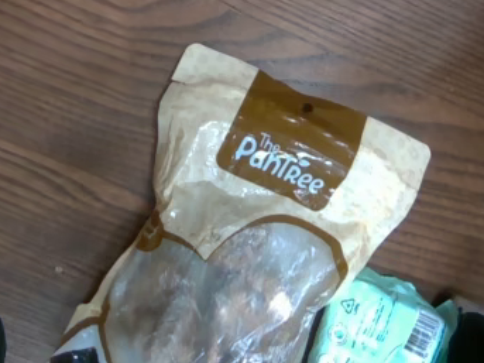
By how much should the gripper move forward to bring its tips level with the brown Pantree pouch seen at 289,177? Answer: roughly 15.4 cm
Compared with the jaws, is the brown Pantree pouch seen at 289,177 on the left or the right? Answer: right
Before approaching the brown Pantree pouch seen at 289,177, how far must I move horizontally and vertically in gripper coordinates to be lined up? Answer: 3.9 cm right, then 4.1 cm down
